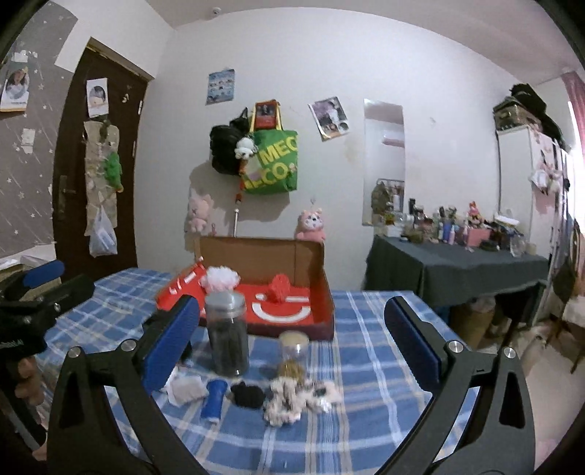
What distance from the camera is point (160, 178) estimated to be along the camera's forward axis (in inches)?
58.05

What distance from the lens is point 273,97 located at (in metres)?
1.34

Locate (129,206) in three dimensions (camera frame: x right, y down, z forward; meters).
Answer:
(-1.287, -0.208, 1.468)

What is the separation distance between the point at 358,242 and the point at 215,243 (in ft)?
3.50

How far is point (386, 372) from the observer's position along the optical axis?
0.28 metres

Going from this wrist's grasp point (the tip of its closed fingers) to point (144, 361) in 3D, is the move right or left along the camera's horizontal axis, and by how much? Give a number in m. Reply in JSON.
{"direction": "left", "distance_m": 0.050}

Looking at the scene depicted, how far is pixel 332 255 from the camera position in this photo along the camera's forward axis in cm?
148.3

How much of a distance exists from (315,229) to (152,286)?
1.00m

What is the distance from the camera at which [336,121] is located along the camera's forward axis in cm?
134.4

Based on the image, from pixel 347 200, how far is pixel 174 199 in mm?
1217

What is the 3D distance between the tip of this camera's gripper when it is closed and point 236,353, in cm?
21.1

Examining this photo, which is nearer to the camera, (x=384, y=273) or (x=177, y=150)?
(x=384, y=273)

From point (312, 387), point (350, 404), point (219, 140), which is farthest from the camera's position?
point (219, 140)

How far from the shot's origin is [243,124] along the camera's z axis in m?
1.30

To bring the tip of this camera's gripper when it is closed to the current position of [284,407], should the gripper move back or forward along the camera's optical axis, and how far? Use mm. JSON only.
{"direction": "forward", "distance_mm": 98}

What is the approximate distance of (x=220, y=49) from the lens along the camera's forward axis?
1.28m

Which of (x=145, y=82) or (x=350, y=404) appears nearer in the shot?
(x=350, y=404)

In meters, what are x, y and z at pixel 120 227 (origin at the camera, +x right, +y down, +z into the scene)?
(-1.297, -0.039, 1.369)

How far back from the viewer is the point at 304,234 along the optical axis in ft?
4.55

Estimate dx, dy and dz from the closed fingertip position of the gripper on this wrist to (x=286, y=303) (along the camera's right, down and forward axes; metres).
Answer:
(-0.012, 0.136, 0.409)

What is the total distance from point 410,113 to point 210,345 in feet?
5.70

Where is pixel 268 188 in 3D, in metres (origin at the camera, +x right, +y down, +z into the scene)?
(-0.130, -0.256, 1.285)

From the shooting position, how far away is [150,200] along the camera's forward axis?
1.51 m

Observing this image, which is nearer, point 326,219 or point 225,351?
point 225,351

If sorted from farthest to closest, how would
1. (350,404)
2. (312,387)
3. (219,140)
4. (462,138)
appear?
1. (462,138)
2. (219,140)
3. (312,387)
4. (350,404)

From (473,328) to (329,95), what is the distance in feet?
5.78

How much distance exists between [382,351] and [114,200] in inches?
68.72
